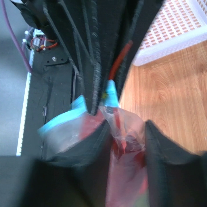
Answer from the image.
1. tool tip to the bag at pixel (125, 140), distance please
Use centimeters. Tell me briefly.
Right now, the bag at pixel (125, 140) is 2.7 cm from the gripper tips.
